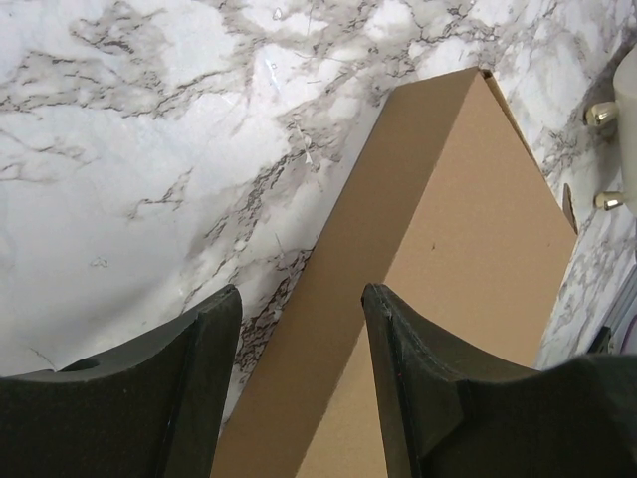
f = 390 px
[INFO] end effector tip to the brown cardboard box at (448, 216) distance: 0.09 m
